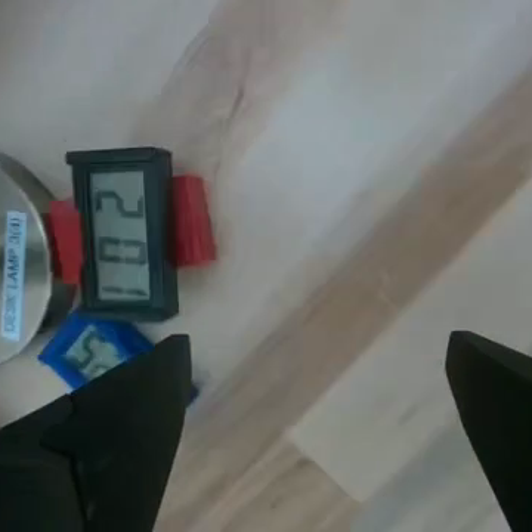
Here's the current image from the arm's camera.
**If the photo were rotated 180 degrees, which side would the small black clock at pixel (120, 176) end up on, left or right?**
Right

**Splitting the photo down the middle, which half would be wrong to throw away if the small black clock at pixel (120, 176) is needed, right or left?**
Left

